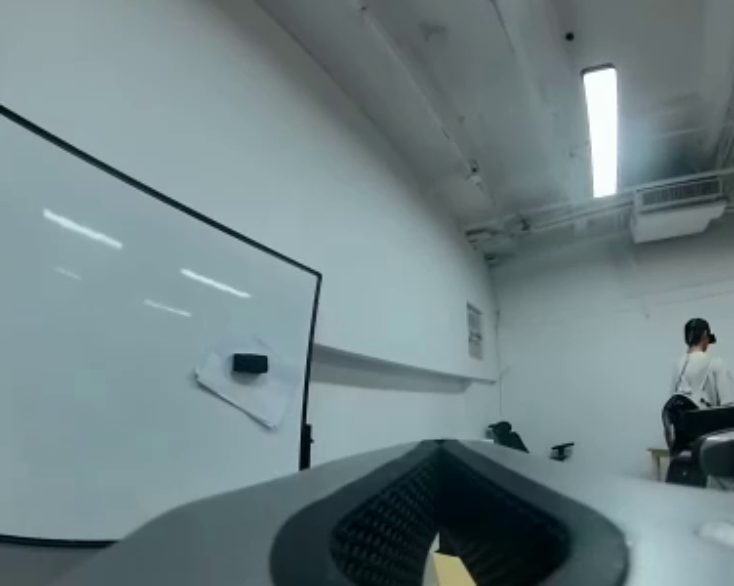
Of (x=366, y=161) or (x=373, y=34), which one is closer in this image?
(x=373, y=34)

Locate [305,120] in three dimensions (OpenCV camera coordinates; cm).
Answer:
(-37.0, -93.6, 153.2)

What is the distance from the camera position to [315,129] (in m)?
1.577

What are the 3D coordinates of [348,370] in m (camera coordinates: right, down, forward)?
(-0.112, 0.427, 1.637)

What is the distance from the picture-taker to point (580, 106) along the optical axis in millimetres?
1681

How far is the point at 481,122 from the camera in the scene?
2.081 metres

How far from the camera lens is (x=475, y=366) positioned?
268.2cm

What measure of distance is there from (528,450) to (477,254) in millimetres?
2386

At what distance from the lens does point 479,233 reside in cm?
312.1

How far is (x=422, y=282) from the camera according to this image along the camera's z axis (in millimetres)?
2196

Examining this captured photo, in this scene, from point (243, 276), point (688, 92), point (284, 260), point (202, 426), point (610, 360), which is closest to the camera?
point (202, 426)

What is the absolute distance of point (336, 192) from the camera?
5.371ft

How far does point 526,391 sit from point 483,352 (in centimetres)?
73.2

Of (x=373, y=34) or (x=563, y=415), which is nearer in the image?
(x=373, y=34)

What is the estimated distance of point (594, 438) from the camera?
2.238 meters

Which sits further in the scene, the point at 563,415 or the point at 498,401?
the point at 498,401

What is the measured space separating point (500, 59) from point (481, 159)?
945mm

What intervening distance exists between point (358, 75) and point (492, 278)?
2.864m

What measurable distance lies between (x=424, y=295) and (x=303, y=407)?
1.374 metres

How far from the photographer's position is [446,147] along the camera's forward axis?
213.4 centimetres

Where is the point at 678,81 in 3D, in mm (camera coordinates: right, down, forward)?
(2241, -1742, 1165)

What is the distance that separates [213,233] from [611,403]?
137.88 inches

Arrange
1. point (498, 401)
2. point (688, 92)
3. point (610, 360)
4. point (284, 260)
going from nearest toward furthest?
point (284, 260), point (688, 92), point (610, 360), point (498, 401)
